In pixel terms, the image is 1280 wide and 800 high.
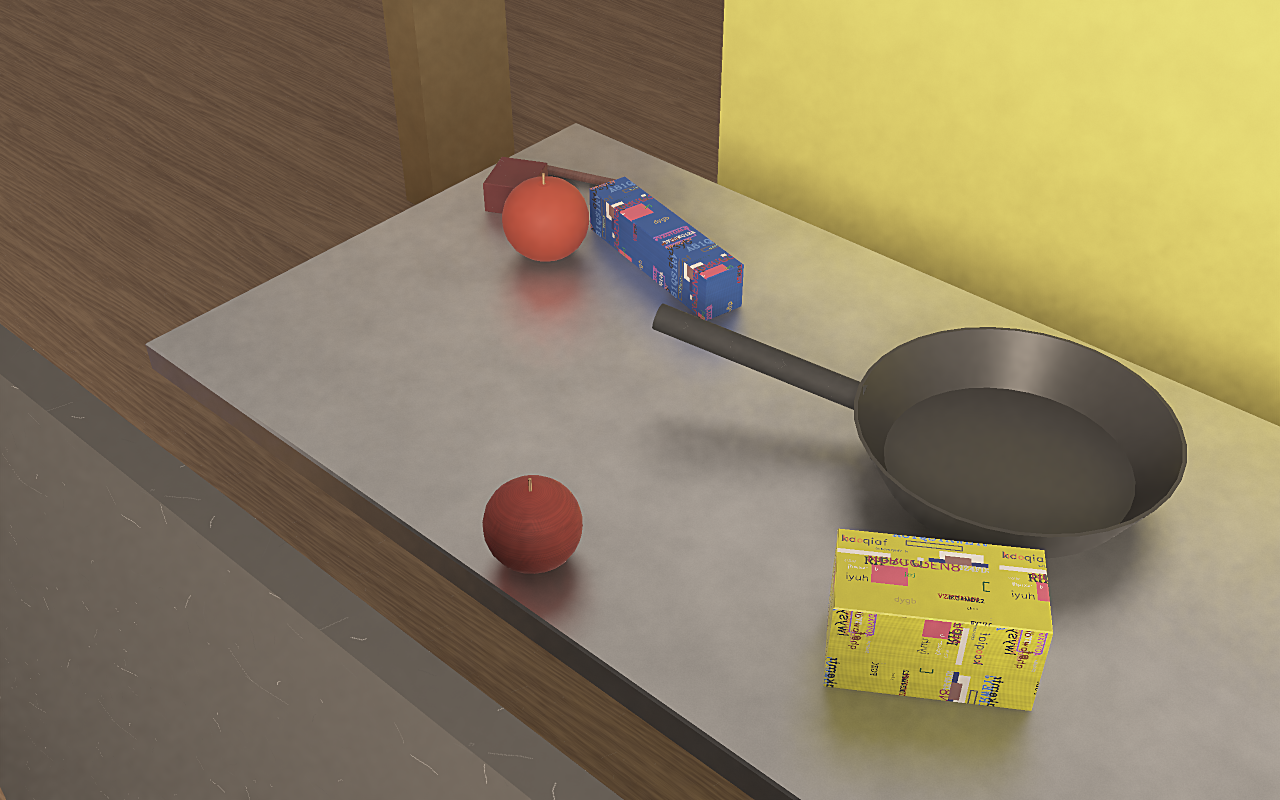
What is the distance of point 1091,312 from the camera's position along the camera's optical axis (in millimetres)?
1466

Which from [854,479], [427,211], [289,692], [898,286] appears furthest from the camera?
[427,211]

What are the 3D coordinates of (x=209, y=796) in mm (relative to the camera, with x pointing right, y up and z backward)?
(-233, -215, -744)

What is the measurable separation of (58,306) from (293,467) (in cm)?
148.1

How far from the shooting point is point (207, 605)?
584 millimetres

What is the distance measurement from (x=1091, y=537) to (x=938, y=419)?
0.182 m

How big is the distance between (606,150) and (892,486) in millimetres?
591

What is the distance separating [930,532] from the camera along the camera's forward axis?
3.238ft

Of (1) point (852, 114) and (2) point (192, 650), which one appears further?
(1) point (852, 114)

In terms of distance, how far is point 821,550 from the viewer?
3.192 feet

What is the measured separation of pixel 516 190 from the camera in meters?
1.232

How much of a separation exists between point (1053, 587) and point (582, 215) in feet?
1.742

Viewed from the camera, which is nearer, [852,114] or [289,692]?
[289,692]

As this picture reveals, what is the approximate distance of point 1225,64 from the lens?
1242 millimetres

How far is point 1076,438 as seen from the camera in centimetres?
106.1

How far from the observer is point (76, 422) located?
0.601m

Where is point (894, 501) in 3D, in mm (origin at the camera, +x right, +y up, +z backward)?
(188, -75, -1012)

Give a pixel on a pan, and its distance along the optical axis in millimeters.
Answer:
(993, 431), 1068 millimeters
